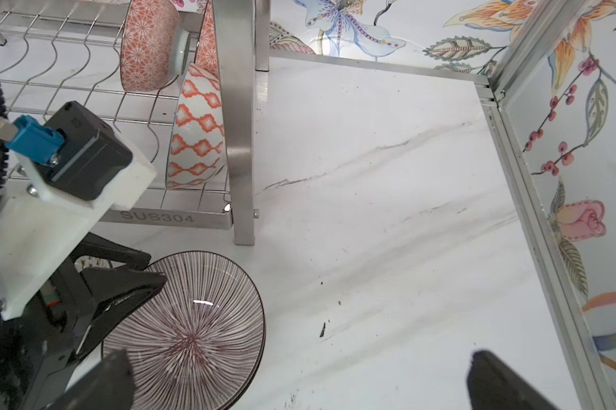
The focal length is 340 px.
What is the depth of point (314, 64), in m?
0.536
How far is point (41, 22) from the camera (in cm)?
46.8
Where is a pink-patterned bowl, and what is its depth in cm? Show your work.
Position in the image: (195, 160)
Edges: (193, 186), (208, 72)
Apparent size = √((208 − 193)² + (186 − 72)²) = 115 px
Physical size ≈ 9.8 cm
Distance = focal length × physical size / apparent size = 340 × 9.8 / 115 = 29.0 cm
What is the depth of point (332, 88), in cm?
50.9
